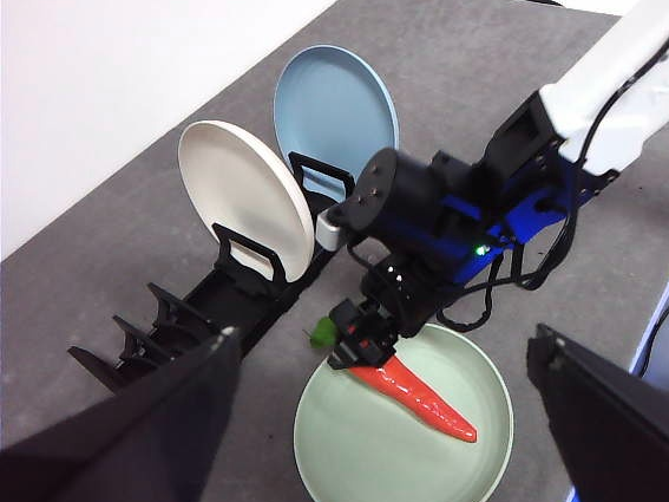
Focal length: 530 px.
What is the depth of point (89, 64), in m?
0.766
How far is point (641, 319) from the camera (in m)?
0.540
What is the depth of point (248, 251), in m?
0.642
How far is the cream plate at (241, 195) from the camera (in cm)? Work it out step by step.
Actual size: about 19.7 cm
Opposite edges: (194, 123), (301, 276)
Apparent size = sqrt((301 - 194)^2 + (276 - 123)^2) = 187 px
Distance = focal length * actual size / apparent size = 530 * 19.7 / 187 = 55.8 cm
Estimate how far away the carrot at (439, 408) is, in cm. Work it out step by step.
Actual size: about 10.6 cm
Opposite edges: (376, 367), (477, 433)
Apparent size = sqrt((477 - 376)^2 + (433 - 367)^2) = 121 px
Distance = focal length * actual size / apparent size = 530 * 10.6 / 121 = 46.4 cm
